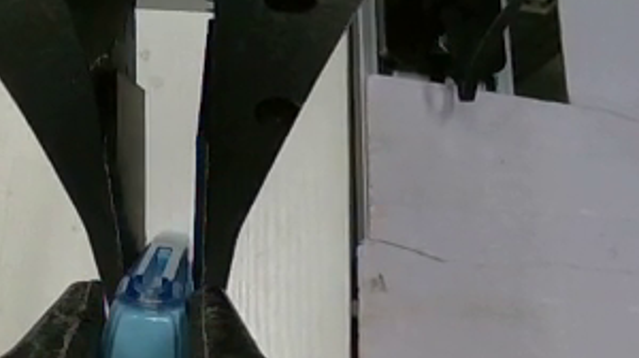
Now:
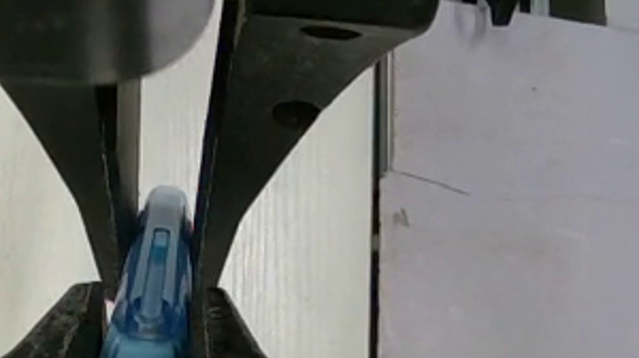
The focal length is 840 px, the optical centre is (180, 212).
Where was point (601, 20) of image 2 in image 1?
[564, 99]
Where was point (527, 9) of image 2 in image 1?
[492, 88]
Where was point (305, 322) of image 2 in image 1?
out of view
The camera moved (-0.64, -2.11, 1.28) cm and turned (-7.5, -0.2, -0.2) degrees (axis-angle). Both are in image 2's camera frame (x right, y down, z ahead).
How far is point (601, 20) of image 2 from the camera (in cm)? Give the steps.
Same point in image 1: (564, 99)
Lens distortion: small
Corrected for the turn = (564, 99) rotated by (7.5, 0.2, 0.2) degrees = (578, -14)
Parallax in y = -14 − 20 = -34 px
Pixels from centre = -14 − 212 = -226 px
Depth = (focal length × move down − pixels from centre × move ahead) / parallax = (840 × (-2.11) − (-226) × 1.28) / (-34) = (-1772.4 − (-289.28)) / (-34) = -1483.12 / (-34) = 43.6 cm
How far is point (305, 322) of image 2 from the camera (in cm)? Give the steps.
Same point in image 1: out of view, so can't triangulate
Estimated depth ≈ 38.0 cm
